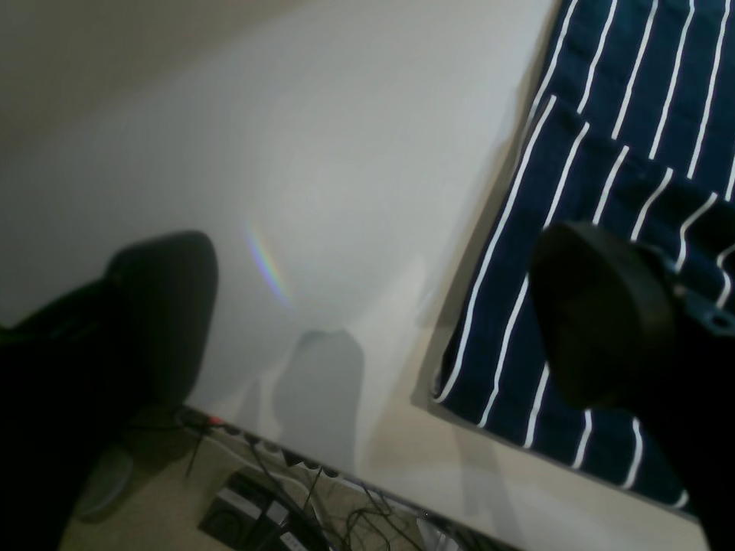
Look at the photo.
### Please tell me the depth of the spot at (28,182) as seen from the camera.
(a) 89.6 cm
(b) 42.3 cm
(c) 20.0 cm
(c)

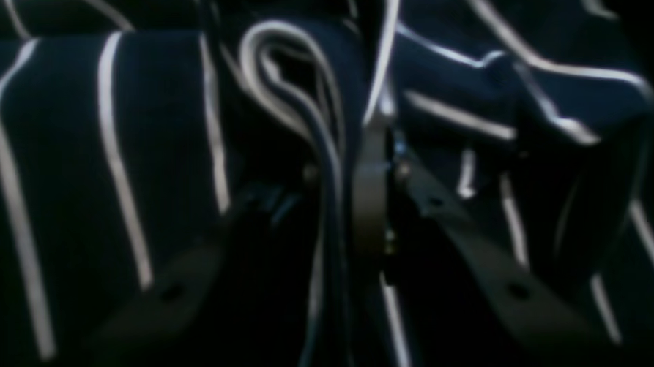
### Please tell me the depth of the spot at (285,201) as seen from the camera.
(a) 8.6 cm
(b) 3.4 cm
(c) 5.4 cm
(a)

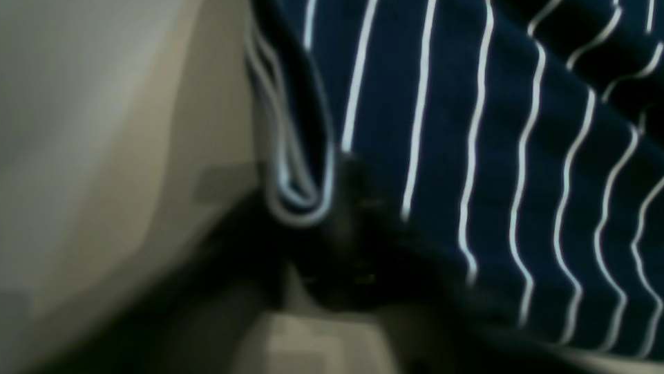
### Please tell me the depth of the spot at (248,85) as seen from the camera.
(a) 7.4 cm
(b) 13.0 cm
(b)

